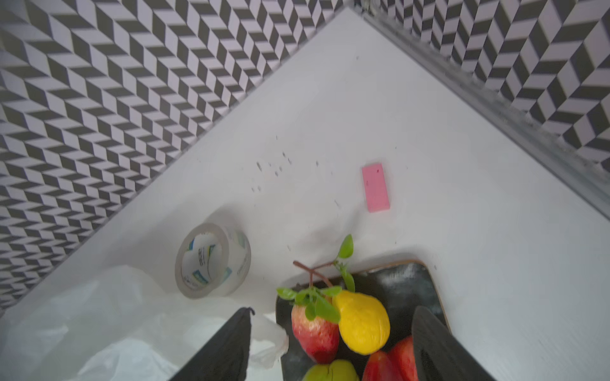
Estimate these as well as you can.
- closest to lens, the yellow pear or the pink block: the yellow pear
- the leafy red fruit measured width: 5.4 cm
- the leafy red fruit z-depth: 22.5 cm
